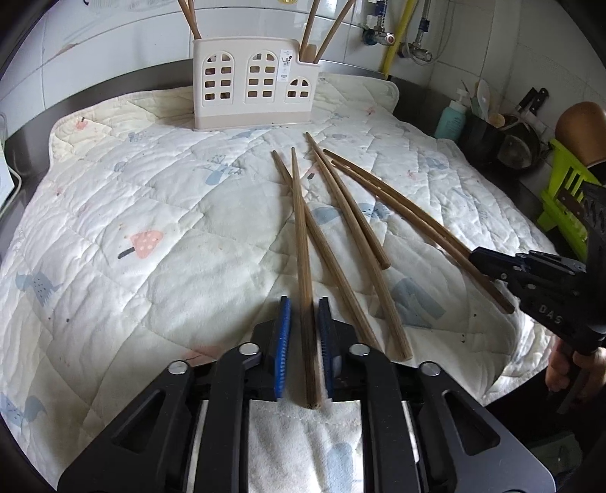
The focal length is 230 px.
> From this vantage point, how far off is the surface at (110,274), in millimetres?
116mm
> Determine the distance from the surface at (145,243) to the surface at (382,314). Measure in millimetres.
165mm
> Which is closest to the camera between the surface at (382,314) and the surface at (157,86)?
The surface at (382,314)
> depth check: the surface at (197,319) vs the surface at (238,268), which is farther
The surface at (238,268)
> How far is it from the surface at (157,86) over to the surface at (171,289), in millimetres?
382mm
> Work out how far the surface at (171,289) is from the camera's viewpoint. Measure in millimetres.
120mm
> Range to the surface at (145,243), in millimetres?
138mm
